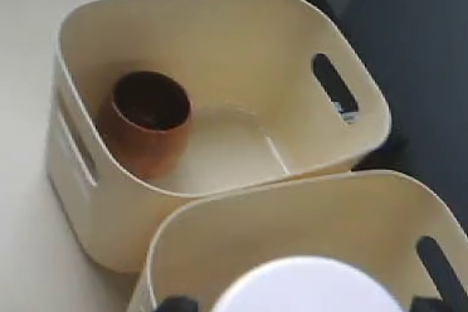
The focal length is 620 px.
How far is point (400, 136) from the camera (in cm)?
102.9
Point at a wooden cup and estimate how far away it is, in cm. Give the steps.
Pixel: (130, 130)
Endpoints: (109, 97), (184, 148)
Apparent size = √((184 − 109)² + (148 − 97)²) = 91 px
Real size ≈ 7.4 cm
Distance from the camera = focal length × real size ÷ apparent size = 620 × 7.4 ÷ 91 = 50.4 cm
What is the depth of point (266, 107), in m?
0.625
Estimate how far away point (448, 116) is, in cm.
95.5
